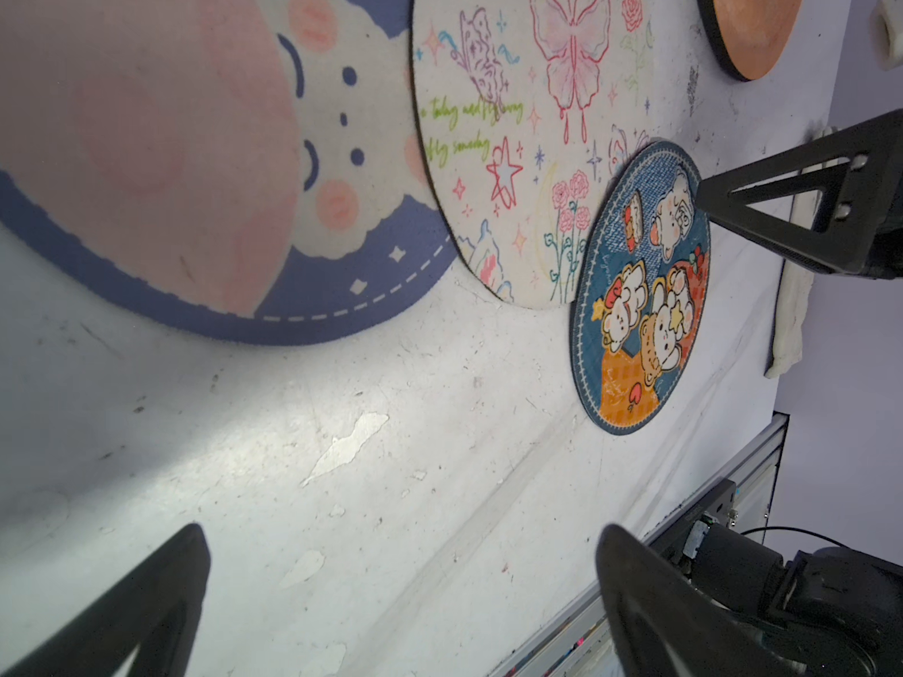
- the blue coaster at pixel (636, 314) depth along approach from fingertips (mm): 167
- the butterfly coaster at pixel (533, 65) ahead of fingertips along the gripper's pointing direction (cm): 13.6
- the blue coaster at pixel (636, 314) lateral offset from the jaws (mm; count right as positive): +149
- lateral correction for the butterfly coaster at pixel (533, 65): right
